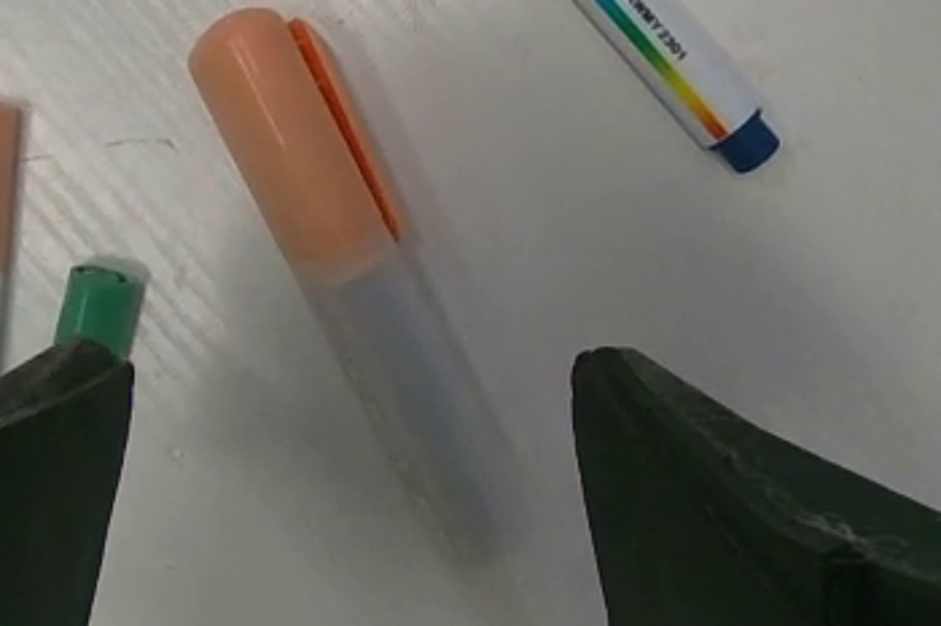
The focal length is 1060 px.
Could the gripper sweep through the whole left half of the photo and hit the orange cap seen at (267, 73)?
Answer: Yes.
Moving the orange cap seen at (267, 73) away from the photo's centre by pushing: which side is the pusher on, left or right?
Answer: Right.
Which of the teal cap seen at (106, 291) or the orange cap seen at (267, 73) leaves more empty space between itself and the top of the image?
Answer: The teal cap.
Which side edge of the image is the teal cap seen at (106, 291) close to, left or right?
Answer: Left.
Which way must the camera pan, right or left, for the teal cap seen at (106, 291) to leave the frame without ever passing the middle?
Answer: Right.
